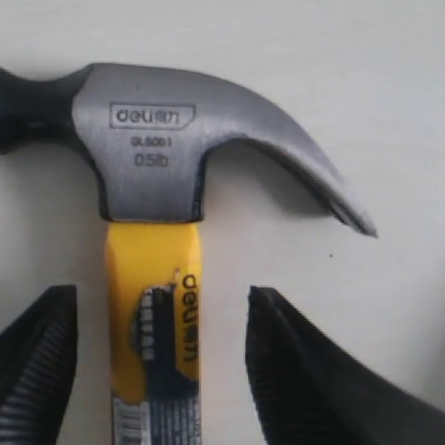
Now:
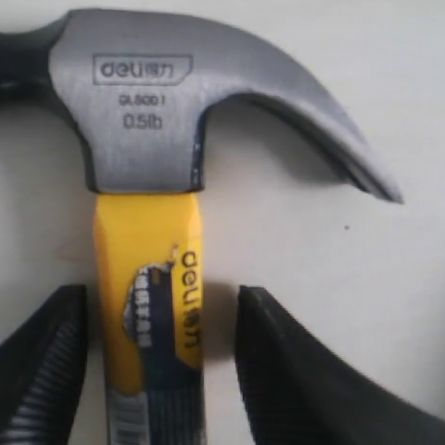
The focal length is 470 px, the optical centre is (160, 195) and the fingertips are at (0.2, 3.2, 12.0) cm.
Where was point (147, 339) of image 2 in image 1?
[151, 353]
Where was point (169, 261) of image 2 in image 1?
[172, 283]
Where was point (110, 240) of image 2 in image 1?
[119, 263]
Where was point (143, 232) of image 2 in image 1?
[149, 256]
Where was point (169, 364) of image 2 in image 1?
[170, 376]
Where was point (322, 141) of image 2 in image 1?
[308, 180]
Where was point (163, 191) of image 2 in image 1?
[167, 221]
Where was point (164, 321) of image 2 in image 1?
[166, 336]
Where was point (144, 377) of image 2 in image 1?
[147, 388]
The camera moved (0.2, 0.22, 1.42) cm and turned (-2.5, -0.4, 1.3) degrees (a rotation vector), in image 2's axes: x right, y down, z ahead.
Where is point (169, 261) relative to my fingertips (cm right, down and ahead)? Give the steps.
Same point in image 1: (172, 283)
Lens distortion: small
Corrected for the turn = (172, 283) rotated by (2.5, 0.4, -1.3) degrees = (177, 262)
Shift in x = 177 - 169 = 8 px, too small to triangulate
Depth ≈ 10.3 cm
Right of the camera = (x - centre x) · depth / focal length = (169 - 160) · 10.3 / 470 = 0.2 cm
Down from the camera = (y - centre y) · depth / focal length = (261 - 195) · 10.3 / 470 = 1.4 cm
From the fingertips = (right, down, depth) - fingertips = (0.2, 1.4, 10.3) - (0.2, 3.2, 12.0) = (0.0, -1.8, -1.7) cm
Would closing now pinch that exact spot? no
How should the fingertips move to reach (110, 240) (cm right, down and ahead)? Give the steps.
Same point in image 1: (119, 263)
Lens distortion: small
Corrected for the turn = (119, 263) rotated by (2.5, 0.4, -1.3) degrees = (124, 243)
Shift in x = 124 - 110 = 14 px
Pixels from centre = 124 - 160 = -36 px
Depth = (focal length · move right - pixels from centre · move ahead) / shift = (470 · 0.2 - (-36) · 1.42) / 14 = (94 - (-51.12)) / 14 = 145.12 / 14 = 10.4 cm
Right of the camera = (x - centre x) · depth / focal length = (110 - 160) · 10.4 / 470 = -1.1 cm
Down from the camera = (y - centre y) · depth / focal length = (240 - 195) · 10.4 / 470 = 1.0 cm
From the fingertips = (right, down, depth) - fingertips = (-1.1, 1.0, 10.4) - (0.2, 3.2, 12.0) = (-1.3, -2.2, -1.6) cm
Would closing now pinch that exact spot? no
